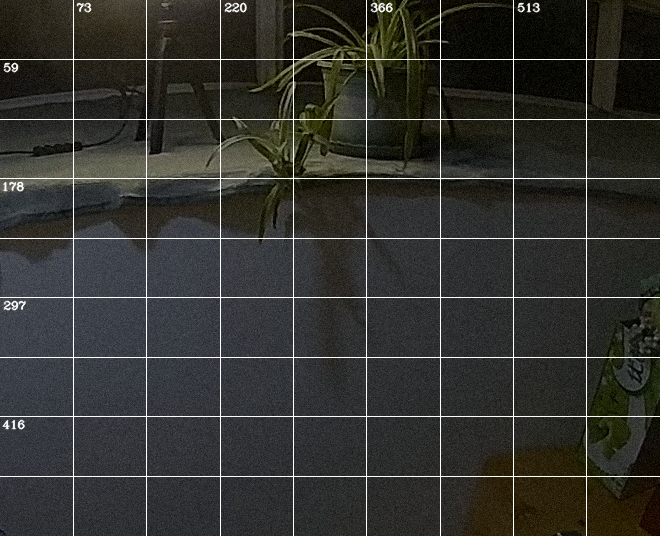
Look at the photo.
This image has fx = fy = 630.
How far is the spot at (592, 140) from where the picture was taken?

Approx. 1027 mm

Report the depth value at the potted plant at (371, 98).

Approx. 677 mm

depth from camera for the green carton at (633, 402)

Approx. 783 mm

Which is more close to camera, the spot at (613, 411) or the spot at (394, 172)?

The spot at (394, 172)

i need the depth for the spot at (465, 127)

Approx. 989 mm

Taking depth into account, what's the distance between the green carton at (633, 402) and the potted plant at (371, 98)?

Approx. 530 mm

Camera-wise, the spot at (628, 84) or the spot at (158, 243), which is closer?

The spot at (158, 243)

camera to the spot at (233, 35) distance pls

Approx. 1329 mm

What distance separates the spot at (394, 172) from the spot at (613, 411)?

Approx. 468 mm

